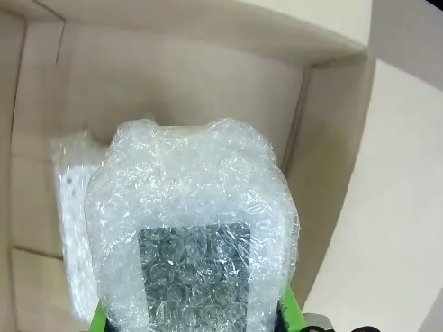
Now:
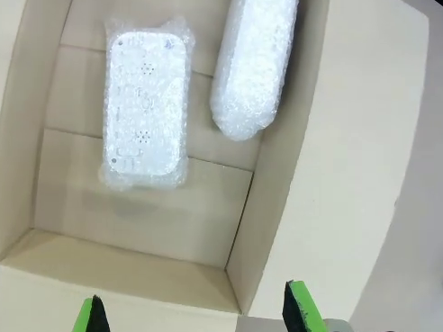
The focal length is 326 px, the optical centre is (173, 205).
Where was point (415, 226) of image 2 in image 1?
[427, 319]
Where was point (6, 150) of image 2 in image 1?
out of view
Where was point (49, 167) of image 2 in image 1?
[23, 284]
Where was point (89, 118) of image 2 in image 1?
[55, 239]
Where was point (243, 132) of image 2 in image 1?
hidden
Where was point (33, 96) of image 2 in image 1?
out of view
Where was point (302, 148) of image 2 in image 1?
out of view
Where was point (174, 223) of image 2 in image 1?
out of view
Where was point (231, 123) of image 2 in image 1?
hidden
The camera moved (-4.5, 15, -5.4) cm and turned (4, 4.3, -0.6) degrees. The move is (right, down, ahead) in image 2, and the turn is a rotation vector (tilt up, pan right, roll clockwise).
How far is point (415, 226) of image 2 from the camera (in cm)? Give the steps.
Match in image 1: (427, 319)
Lens distortion: too large to triangulate
Depth by eye ~ 39.2 cm
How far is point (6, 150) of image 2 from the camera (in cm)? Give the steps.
Match in image 1: out of view, so can't triangulate
Depth by eye ~ 27.2 cm
